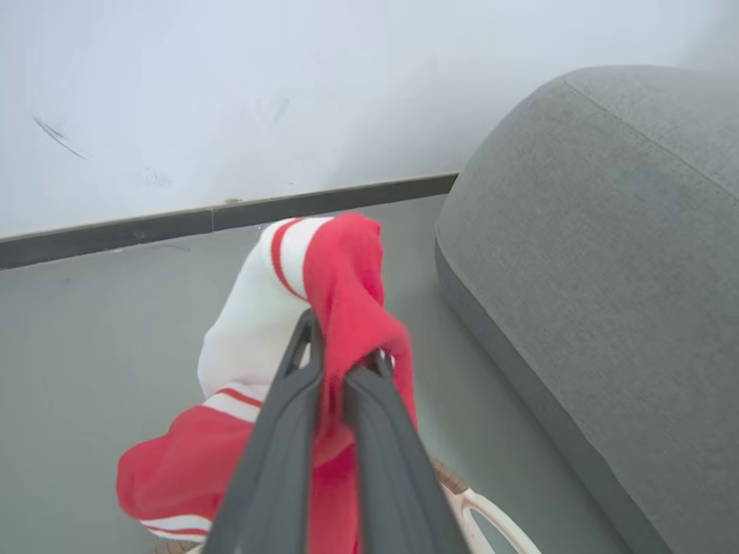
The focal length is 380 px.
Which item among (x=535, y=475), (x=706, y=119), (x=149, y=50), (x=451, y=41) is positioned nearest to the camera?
(x=706, y=119)

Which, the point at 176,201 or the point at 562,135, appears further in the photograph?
the point at 176,201

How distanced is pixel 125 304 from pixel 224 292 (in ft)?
0.44

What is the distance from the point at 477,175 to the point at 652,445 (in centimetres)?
31.6

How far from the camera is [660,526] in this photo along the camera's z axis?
33.3 cm

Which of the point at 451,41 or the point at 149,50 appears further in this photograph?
the point at 451,41

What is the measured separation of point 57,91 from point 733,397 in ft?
2.22

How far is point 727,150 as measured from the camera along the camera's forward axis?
297 millimetres

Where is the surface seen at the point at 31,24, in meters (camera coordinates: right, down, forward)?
(-0.327, -0.248, 0.329)

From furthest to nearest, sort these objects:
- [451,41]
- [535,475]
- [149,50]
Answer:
[451,41], [535,475], [149,50]

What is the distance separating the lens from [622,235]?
32.7 centimetres

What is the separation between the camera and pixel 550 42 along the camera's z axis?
666 millimetres

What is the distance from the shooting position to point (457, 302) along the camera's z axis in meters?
0.54

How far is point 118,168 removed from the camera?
0.47 m

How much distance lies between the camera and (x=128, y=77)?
0.41m

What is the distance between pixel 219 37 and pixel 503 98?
1.674ft

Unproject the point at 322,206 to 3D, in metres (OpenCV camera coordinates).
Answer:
(-0.088, -0.131, 0.701)

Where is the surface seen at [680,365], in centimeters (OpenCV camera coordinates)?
(24.3, 6.9, 29.9)

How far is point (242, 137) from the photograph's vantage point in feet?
1.73

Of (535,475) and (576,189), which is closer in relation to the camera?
(576,189)

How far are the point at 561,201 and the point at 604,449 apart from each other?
245 millimetres

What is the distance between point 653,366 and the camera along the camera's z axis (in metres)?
0.32

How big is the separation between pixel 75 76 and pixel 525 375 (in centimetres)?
60.6
